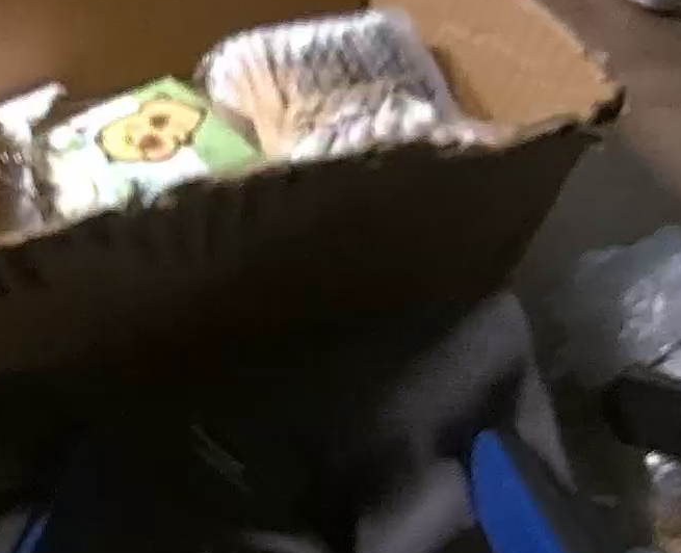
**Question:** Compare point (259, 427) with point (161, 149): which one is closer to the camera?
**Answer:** Pretty sure it's point (259, 427).

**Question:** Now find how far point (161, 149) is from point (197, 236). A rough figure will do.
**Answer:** I get 6 cm.

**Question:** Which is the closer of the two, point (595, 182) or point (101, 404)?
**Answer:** Point (101, 404) is closer.

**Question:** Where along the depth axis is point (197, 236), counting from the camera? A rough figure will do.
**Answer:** 10 cm from the camera.

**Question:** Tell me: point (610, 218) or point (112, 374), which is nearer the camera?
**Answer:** Should be point (112, 374).

